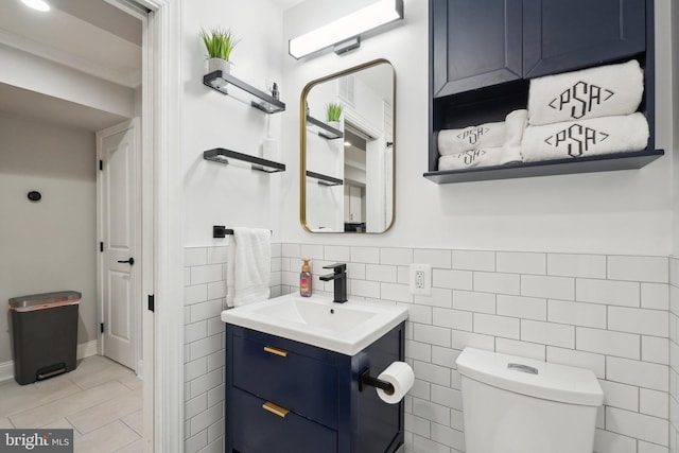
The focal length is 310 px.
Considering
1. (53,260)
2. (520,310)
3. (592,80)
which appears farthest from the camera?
(53,260)

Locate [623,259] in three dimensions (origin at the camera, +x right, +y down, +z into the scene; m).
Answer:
(0.98, 0.11, 1.07)

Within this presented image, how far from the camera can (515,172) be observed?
1.16 m

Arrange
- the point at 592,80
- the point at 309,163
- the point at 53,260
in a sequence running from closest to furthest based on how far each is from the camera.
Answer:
the point at 592,80 → the point at 309,163 → the point at 53,260

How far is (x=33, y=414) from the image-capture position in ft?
6.82

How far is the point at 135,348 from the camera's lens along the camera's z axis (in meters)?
2.76

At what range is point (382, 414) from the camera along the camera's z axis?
1.26 m

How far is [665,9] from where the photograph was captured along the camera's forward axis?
1.03m

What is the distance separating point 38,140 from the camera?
281cm

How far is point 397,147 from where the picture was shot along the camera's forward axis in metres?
1.53

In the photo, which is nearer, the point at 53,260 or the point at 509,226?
the point at 509,226

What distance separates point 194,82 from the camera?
1.42 meters

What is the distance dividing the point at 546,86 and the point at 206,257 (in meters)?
1.52

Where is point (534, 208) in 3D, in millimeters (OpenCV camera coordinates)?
(767, -71, 1218)

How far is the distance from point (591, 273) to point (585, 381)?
369 mm

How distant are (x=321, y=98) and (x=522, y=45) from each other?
1.03 metres

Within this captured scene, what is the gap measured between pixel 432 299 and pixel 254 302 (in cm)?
87

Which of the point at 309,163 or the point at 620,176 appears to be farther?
the point at 309,163

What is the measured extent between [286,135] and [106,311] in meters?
2.68

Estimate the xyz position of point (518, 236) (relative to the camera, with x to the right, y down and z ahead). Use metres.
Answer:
(0.72, 0.04, 1.25)

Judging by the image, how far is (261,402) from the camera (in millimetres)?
1263

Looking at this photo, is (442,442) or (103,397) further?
(103,397)

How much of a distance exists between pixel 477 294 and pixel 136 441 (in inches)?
83.7
